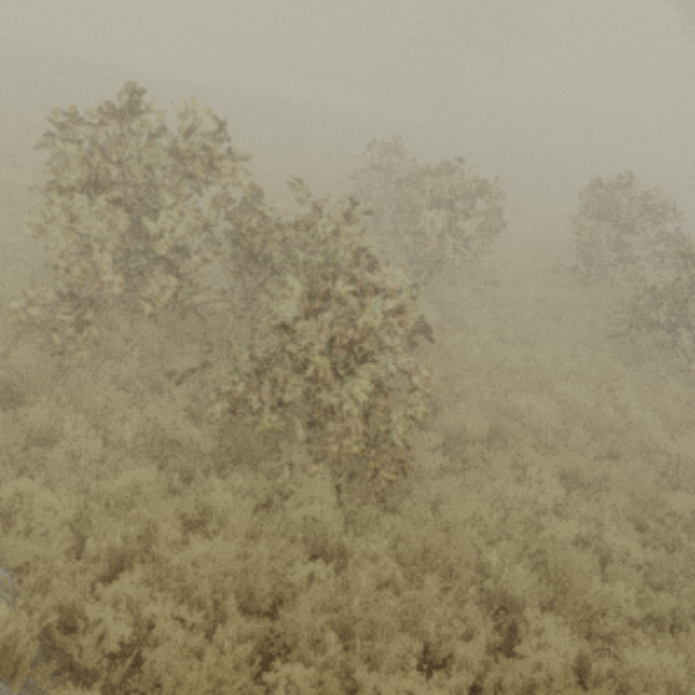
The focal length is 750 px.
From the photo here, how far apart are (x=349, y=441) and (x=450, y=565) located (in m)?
1.63

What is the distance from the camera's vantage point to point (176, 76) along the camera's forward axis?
3338 centimetres

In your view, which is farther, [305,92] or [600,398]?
[305,92]

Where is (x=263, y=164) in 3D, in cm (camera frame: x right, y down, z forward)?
(-218, -484, 1914)

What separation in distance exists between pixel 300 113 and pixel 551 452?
70.3 ft

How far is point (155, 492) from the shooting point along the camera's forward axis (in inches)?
277

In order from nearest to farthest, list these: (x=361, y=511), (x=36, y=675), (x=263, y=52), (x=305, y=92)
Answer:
(x=36, y=675)
(x=361, y=511)
(x=305, y=92)
(x=263, y=52)

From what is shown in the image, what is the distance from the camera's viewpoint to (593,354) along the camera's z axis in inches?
534

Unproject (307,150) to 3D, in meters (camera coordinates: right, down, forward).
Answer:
(-1.26, -6.45, 23.61)

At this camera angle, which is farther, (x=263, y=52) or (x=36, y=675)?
(x=263, y=52)

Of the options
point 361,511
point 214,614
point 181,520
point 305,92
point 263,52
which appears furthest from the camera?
point 263,52

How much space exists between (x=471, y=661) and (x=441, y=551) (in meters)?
1.40

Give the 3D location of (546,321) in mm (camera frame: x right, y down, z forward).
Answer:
(3957, -588, 14756)

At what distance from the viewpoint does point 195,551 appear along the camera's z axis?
272 inches

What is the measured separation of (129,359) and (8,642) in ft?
15.5

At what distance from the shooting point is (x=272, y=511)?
26.7 ft

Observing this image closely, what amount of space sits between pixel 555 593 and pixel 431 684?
173 centimetres

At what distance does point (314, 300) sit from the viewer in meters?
8.00

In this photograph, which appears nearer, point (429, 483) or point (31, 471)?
point (31, 471)

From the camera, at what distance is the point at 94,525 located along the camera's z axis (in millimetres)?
7287

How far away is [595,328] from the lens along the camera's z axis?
45.8 ft

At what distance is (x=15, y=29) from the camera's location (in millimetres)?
34853
